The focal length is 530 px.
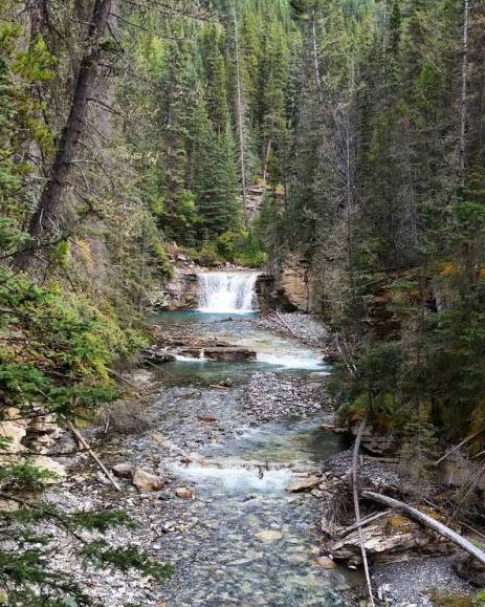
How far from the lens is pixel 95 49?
728 centimetres

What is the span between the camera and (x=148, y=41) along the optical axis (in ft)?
30.9

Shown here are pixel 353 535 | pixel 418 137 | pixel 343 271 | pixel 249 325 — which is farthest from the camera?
pixel 249 325

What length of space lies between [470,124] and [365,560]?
16081mm

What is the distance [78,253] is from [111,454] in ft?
14.3

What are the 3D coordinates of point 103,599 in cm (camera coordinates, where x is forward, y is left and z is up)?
(620, 166, -352)

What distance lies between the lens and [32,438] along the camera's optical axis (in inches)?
353

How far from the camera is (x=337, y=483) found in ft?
31.2

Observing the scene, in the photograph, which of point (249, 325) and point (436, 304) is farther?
point (249, 325)

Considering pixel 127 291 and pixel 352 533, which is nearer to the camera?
pixel 352 533

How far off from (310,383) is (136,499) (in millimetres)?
9480

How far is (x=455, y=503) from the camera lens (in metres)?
8.30

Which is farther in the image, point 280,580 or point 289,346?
point 289,346

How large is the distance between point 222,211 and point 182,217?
423cm

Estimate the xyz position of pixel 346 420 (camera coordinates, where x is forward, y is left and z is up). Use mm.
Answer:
(13109, -2584, -2926)

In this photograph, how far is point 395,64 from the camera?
28848 millimetres

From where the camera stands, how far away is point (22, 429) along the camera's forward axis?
316 inches

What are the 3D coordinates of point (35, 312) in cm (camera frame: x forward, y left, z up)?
(377, 149, -7)

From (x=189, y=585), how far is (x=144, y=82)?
23.5 feet

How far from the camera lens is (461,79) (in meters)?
16.2

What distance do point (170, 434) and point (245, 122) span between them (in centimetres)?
5022

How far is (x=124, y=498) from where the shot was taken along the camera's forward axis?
9.29 meters

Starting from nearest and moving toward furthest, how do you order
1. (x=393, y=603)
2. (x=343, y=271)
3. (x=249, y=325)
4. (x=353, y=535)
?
1. (x=393, y=603)
2. (x=353, y=535)
3. (x=343, y=271)
4. (x=249, y=325)
